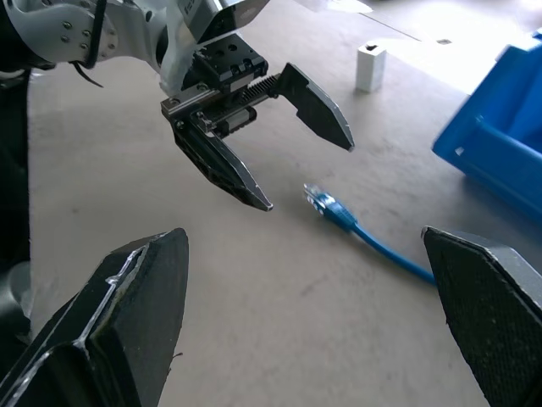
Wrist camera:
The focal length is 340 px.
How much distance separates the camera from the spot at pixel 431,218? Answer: approx. 8.5 in
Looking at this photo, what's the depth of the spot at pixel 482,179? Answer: approx. 7.8 in
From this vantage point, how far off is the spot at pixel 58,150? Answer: approx. 13.3 in
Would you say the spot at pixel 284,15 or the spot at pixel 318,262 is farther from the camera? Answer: the spot at pixel 284,15
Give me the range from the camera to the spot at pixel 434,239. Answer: approx. 3.7 in
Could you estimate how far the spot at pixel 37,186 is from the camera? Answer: approx. 12.0 in
